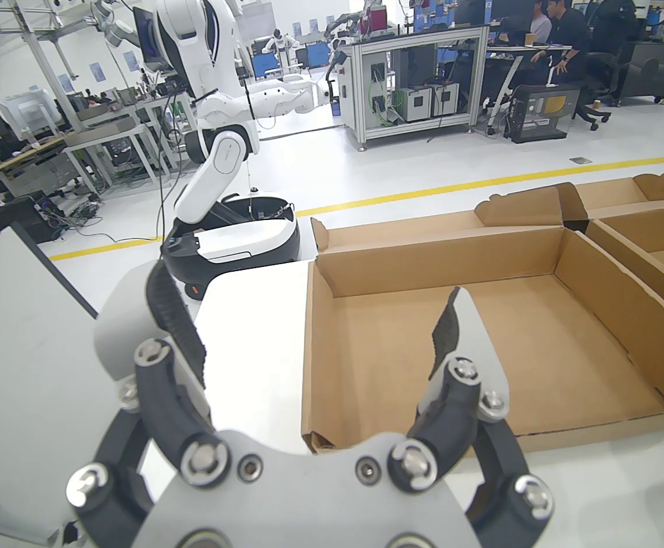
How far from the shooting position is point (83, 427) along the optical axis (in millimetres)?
357

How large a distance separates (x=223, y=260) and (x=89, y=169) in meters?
3.593

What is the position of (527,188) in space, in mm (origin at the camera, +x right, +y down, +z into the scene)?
(1369, -598, 1994)

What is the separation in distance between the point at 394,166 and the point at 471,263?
2.357 metres

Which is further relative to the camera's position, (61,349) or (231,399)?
(61,349)

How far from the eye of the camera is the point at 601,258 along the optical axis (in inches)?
11.85

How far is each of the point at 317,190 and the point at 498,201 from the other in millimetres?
2006

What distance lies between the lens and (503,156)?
7.873 feet

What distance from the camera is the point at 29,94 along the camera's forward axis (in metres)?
2.529

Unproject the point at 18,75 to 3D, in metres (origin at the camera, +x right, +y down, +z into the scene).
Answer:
(-4.534, -2.914, 3.212)

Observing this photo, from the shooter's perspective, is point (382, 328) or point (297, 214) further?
point (297, 214)

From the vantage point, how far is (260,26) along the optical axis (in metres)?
4.350

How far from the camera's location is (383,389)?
0.920 feet

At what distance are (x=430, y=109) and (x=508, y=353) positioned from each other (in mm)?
3132

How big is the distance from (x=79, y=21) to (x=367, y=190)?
164.25 inches

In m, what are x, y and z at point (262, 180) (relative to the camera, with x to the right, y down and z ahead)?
(-0.679, -0.916, 2.671)

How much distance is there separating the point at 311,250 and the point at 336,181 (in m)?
1.011

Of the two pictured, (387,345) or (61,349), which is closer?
(387,345)

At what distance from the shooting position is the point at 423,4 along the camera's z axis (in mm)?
2815

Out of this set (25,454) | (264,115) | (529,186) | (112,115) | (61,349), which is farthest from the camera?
(112,115)

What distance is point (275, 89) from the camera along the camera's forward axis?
94.7 cm

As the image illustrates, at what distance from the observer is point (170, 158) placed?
3180mm

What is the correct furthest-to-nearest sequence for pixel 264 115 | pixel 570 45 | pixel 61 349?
pixel 570 45
pixel 264 115
pixel 61 349
